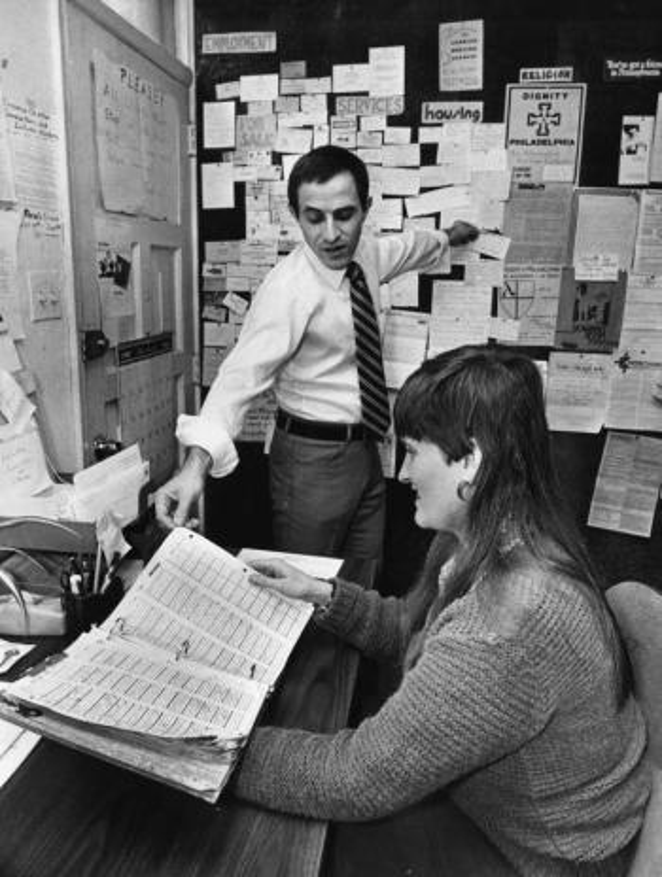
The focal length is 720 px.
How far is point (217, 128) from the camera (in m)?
2.385
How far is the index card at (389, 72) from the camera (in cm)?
224.2
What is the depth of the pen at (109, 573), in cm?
116.5
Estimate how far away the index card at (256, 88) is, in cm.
232.2
